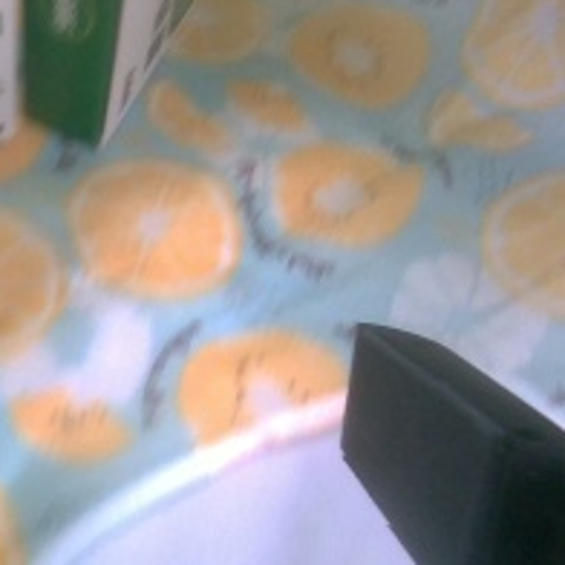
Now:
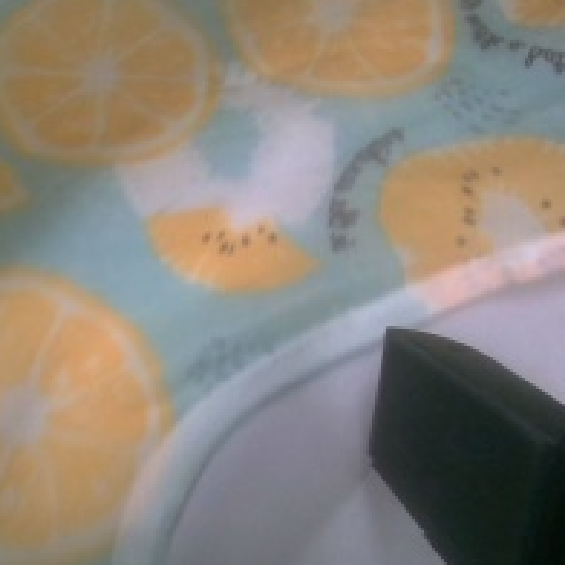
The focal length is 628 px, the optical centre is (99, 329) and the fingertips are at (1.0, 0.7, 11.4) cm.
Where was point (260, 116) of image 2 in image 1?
[96, 314]
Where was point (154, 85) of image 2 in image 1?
[15, 289]
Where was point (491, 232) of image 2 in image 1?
[256, 406]
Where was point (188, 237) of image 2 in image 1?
[40, 418]
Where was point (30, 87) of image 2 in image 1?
out of view
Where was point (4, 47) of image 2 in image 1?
out of view
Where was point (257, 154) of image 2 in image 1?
[93, 347]
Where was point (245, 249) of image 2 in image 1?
[81, 427]
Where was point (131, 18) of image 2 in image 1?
out of view
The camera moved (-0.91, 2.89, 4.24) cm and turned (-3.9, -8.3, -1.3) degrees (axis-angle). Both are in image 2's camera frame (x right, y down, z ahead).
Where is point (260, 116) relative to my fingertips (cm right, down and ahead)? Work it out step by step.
Match in image 1: (96, 314)
Lens distortion: small
With the camera's turn undone = (96, 314) rotated by (3.9, 8.3, 1.3) degrees = (189, 272)
Parallax in y = 272 - 116 = 156 px
Pixels from centre = 272 - 329 = -57 px
Depth = (focal length × move down - pixels from centre × move ahead) / parallax = (628 × 2.89 - (-57) × 4.24) / 156 = (1814.92 - (-241.68)) / 156 = 2056.6 / 156 = 13.2 cm
Right of the camera = (x - centre x) × depth / focal length = (260 - 99) × 13.2 / 628 = 3.4 cm
Down from the camera = (y - centre y) × depth / focal length = (116 - 329) × 13.2 / 628 = -4.5 cm
Offset = (right, down, depth) - fingertips = (3.4, -4.5, 13.2) - (1.0, 0.7, 11.4) = (2.4, -5.2, 1.8) cm
Between the fingers? no
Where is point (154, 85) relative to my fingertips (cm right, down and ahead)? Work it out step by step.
Match in image 1: (15, 289)
Lens distortion: small
With the camera's turn undone = (15, 289) rotated by (3.9, 8.3, 1.3) degrees = (108, 245)
Parallax in y = 245 - 85 = 160 px
Pixels from centre = 245 - 329 = -84 px
Depth = (focal length × move down - pixels from centre × move ahead) / parallax = (628 × 2.89 - (-84) × 4.24) / 160 = (1814.92 - (-356.16)) / 160 = 2171.08 / 160 = 13.6 cm
Right of the camera = (x - centre x) × depth / focal length = (154 - 99) × 13.6 / 628 = 1.2 cm
Down from the camera = (y - centre y) × depth / focal length = (85 - 329) × 13.6 / 628 = -5.3 cm
Offset = (right, down, depth) - fingertips = (1.2, -5.3, 13.6) - (1.0, 0.7, 11.4) = (0.2, -6.0, 2.2) cm
Between the fingers? no
